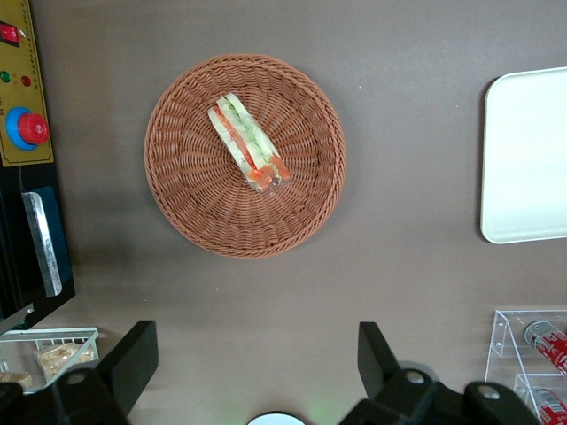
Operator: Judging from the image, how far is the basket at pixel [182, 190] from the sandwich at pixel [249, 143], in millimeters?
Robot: 167
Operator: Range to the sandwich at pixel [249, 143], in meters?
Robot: 0.436
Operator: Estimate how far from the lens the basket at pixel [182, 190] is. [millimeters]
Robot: 544
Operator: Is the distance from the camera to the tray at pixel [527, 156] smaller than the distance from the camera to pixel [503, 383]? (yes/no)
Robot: Yes.
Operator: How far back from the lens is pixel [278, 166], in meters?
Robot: 0.462
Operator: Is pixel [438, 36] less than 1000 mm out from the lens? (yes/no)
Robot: Yes.
